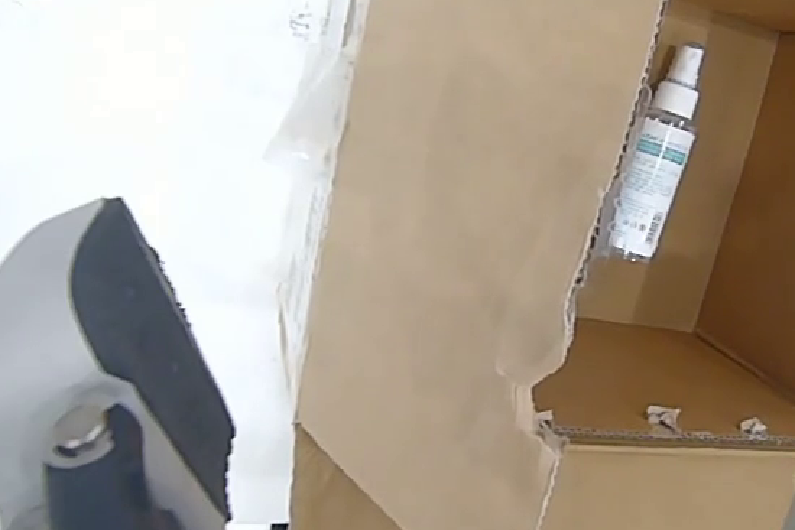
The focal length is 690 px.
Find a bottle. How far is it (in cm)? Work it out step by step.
Position in the image: (664, 137)
Edges: (621, 258), (696, 44)
Size in the image = √((696 − 621)² + (258 − 44)²) = 227 px
True size ≈ 14.2 cm
Depth = focal length × true size ÷ size in the image = 690 × 14.2 ÷ 227 = 43.2 cm
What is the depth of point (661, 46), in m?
0.452
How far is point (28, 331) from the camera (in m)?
0.085
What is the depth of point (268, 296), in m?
0.409
